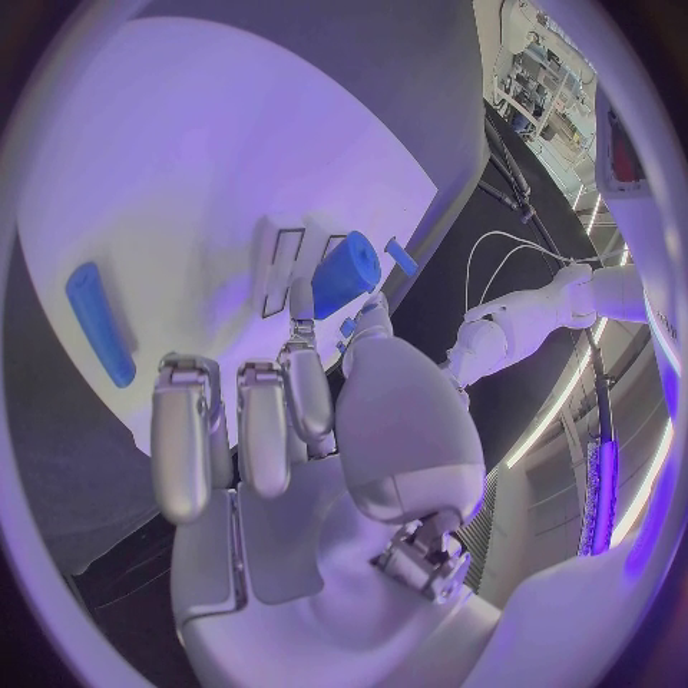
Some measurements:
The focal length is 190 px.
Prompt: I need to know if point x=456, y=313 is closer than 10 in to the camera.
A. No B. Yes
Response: A. No

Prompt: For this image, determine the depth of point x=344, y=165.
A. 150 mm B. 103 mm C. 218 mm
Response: B. 103 mm

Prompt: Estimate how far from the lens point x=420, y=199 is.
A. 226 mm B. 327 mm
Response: A. 226 mm

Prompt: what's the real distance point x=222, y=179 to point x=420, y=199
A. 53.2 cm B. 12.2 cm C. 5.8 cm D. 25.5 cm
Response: D. 25.5 cm

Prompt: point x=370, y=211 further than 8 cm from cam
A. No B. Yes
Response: B. Yes

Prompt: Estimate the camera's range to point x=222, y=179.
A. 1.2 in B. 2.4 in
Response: B. 2.4 in

